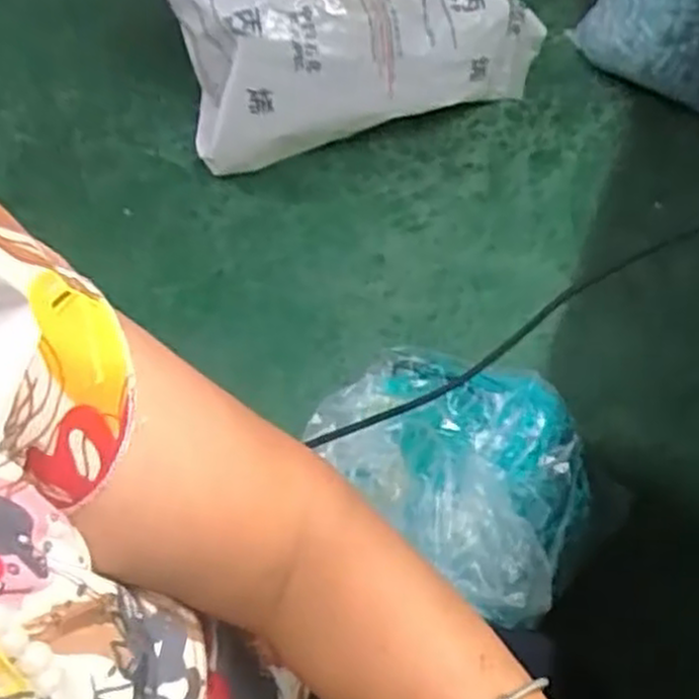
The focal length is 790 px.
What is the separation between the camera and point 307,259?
4.754 feet

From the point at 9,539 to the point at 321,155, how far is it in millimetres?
1486

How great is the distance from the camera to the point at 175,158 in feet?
5.45

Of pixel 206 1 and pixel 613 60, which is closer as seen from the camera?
pixel 206 1

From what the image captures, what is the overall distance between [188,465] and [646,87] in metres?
1.68

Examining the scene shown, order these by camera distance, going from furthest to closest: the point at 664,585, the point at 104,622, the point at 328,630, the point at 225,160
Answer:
the point at 225,160 → the point at 664,585 → the point at 328,630 → the point at 104,622

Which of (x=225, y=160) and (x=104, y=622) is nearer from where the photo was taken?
(x=104, y=622)

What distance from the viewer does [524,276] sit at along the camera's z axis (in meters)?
1.41

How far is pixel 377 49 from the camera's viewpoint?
1522mm

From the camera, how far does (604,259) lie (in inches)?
59.85

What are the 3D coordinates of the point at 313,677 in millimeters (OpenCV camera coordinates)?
(-15, 139, 325)

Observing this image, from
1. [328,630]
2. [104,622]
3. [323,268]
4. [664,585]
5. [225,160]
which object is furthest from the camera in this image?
[225,160]

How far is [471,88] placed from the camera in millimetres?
1687

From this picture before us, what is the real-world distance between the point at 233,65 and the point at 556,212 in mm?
657

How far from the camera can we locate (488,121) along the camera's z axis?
1736mm

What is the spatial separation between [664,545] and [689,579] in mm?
61

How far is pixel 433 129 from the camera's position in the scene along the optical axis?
1.71 meters

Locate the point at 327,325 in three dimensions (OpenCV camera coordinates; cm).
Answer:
(-3.4, -3.9, 139.4)

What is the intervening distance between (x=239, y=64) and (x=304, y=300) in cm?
45.5

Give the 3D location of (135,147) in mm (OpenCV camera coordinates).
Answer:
(-423, -400, 1704)

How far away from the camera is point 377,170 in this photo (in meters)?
1.63

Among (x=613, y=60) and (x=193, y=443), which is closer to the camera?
(x=193, y=443)

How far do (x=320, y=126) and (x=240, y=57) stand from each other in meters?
0.18
